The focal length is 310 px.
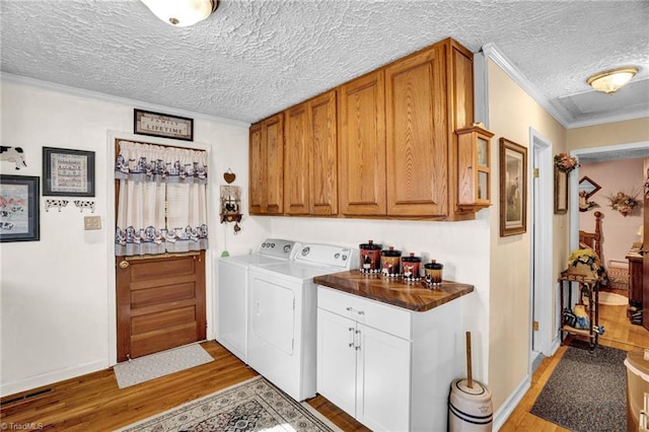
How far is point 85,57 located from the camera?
6.59 feet

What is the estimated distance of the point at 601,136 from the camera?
131 inches

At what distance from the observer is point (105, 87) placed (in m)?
2.50

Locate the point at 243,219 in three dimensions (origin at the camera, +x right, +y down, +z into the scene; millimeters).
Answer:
(-923, 41, 3533)

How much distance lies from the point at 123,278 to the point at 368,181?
92.5 inches

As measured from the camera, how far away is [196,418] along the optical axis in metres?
2.06

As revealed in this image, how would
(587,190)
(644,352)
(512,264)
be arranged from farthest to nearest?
(587,190)
(512,264)
(644,352)

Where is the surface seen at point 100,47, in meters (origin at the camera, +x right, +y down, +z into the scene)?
(-1.36, -1.03, 1.88)

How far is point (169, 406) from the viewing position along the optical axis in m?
2.19

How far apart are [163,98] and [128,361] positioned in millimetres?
2388

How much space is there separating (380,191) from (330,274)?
730 millimetres

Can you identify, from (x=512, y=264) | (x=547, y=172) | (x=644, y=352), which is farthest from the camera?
(x=547, y=172)

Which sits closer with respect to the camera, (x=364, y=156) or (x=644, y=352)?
(x=644, y=352)

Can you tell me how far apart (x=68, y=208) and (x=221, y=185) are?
1311mm

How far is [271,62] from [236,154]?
1.58m

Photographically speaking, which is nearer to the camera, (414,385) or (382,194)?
(414,385)

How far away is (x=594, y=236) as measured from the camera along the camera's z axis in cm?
560

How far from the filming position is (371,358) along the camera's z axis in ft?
5.98

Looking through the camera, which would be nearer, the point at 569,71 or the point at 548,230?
the point at 569,71

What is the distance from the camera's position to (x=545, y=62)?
2.06 meters

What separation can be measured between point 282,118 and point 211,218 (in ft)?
4.22

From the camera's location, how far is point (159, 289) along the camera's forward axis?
9.72ft

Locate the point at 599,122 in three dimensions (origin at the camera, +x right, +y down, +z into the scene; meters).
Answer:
(2.97, -1.01, 3.33)
